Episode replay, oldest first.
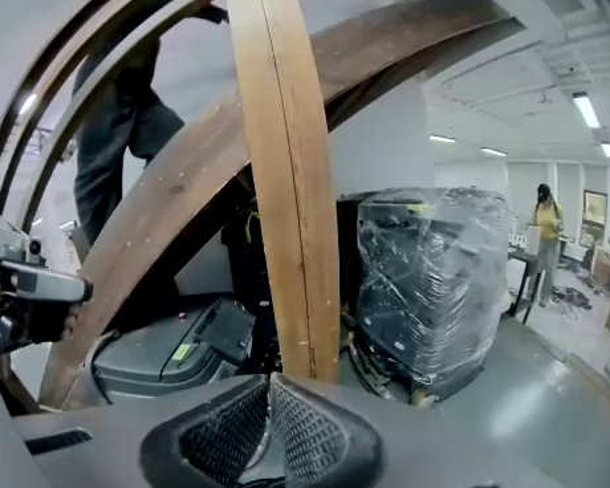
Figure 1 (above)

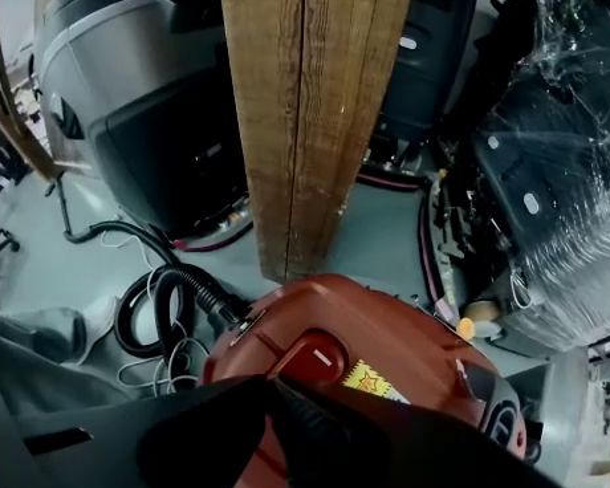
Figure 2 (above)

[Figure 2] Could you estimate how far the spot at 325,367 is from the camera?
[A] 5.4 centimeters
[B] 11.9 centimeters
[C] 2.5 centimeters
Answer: [B] 11.9 centimeters
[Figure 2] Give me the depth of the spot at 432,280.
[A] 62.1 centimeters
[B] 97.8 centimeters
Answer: [A] 62.1 centimeters
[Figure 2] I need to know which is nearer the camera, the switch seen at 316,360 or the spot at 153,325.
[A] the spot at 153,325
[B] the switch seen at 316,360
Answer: [B] the switch seen at 316,360
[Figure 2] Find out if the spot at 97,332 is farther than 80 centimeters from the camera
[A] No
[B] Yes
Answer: [A] No
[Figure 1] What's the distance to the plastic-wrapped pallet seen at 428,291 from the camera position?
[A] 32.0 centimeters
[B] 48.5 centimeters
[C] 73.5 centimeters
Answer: [C] 73.5 centimeters
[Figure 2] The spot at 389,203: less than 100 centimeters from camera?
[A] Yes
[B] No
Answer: [A] Yes
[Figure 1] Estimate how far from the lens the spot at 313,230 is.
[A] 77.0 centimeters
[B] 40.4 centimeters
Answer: [B] 40.4 centimeters
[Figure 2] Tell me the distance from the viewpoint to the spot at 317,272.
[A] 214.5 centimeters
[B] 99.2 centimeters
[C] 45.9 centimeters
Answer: [C] 45.9 centimeters
